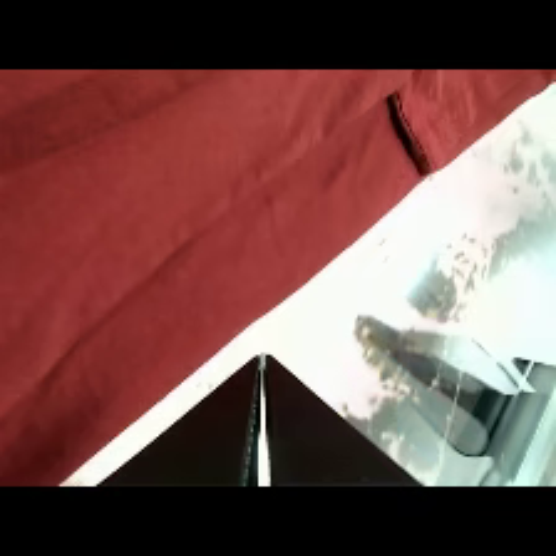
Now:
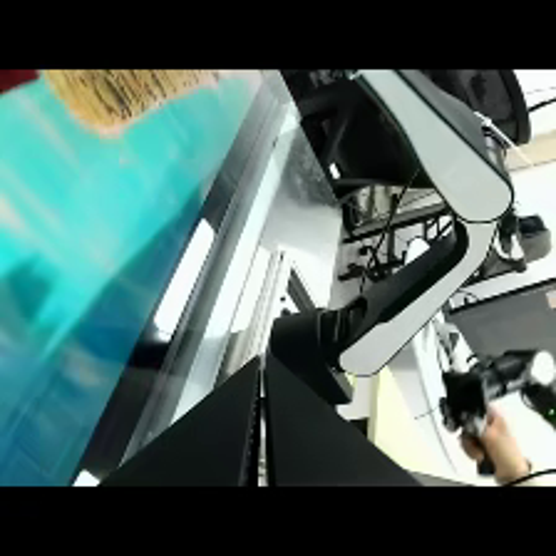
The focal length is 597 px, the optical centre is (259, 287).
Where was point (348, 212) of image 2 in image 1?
out of view
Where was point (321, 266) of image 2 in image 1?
out of view
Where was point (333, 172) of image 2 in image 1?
out of view
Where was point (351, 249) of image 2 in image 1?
out of view
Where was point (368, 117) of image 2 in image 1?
out of view
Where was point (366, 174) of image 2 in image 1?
out of view
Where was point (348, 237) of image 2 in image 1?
out of view
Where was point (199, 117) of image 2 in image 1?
out of view
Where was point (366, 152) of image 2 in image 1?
out of view
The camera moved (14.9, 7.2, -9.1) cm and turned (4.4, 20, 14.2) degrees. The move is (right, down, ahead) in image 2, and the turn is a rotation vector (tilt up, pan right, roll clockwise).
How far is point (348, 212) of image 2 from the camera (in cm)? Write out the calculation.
In image 1: out of view, so can't triangulate
Estimated depth ≈ 390.5 cm
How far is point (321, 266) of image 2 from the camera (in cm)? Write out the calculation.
In image 1: out of view, so can't triangulate
Estimated depth ≈ 108.1 cm
